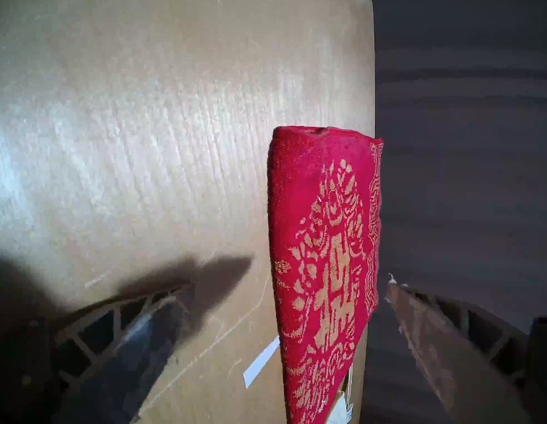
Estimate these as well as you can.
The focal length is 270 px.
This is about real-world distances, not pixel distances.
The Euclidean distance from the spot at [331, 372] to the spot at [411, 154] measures 81.1 cm.
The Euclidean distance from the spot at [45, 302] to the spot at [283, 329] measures 15.5 cm.
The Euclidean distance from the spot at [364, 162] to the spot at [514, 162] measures 75.7 cm.
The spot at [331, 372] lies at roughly 30.2 cm from the camera.
